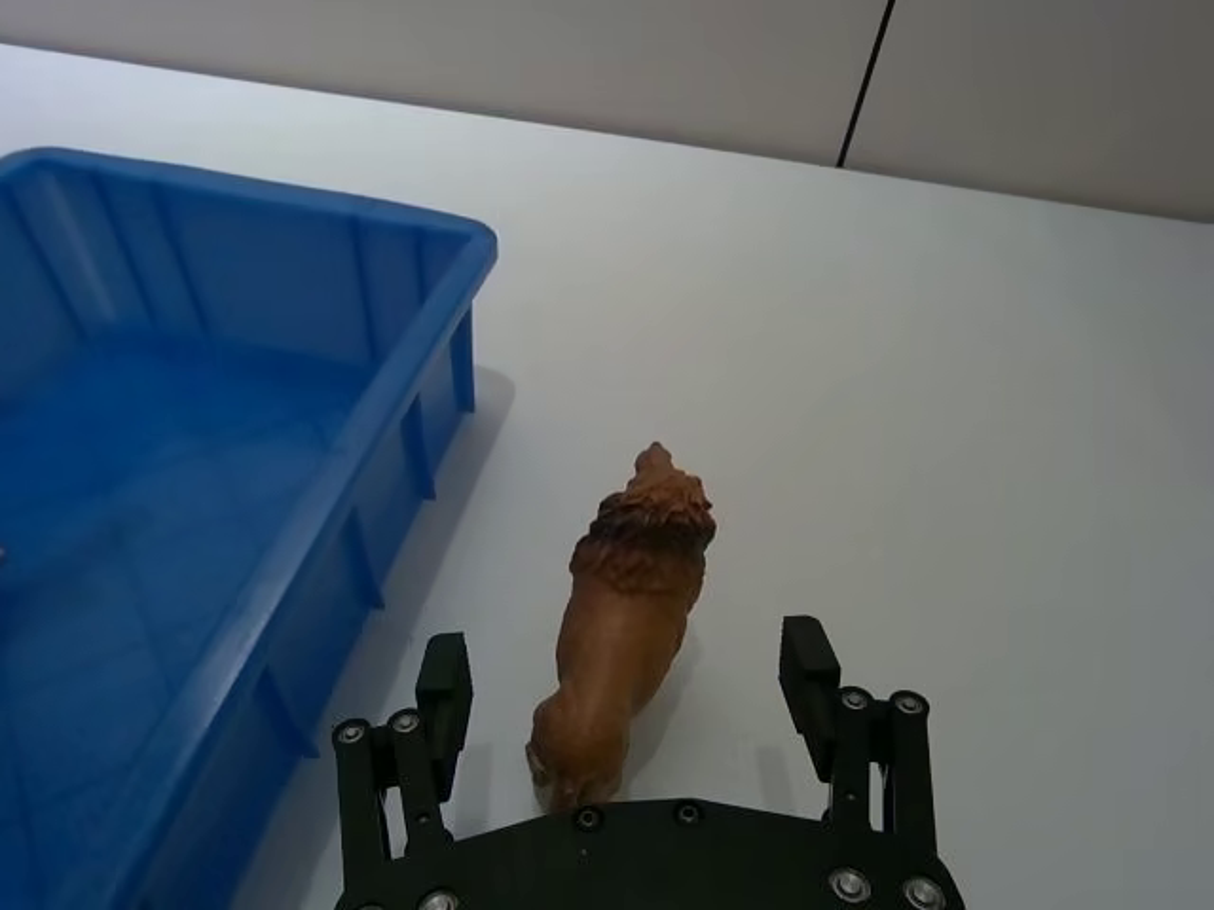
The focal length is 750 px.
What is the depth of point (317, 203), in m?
0.26
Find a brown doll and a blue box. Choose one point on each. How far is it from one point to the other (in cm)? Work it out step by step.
Brown doll: pixel (638, 560), depth ≈ 18.0 cm
Blue box: pixel (238, 355), depth ≈ 30.7 cm
Offset across the image ≈ 17.3 cm
Depth offset = 30.7 − 18.0 = 12.7 cm
Total distance = √(offset across the image² + depth offset²) = √(17.3² + 12.7²) = 21.5 cm
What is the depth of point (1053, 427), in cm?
33.3
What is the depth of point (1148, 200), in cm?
49.6
